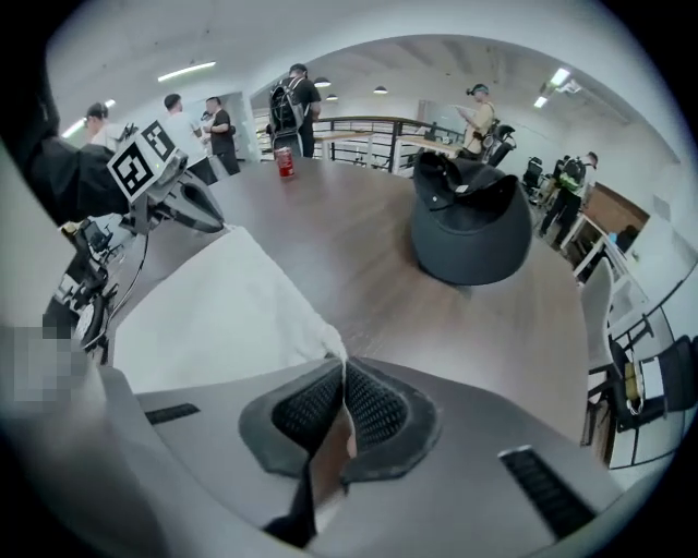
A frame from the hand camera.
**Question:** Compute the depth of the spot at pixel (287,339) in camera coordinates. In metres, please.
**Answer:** Around 0.147 m.

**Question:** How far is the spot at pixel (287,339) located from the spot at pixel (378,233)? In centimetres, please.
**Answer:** Around 19.8 cm.

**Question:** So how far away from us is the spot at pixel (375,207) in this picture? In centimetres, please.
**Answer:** Around 30.8 cm.

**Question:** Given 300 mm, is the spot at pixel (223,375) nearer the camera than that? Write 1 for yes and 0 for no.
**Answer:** 1

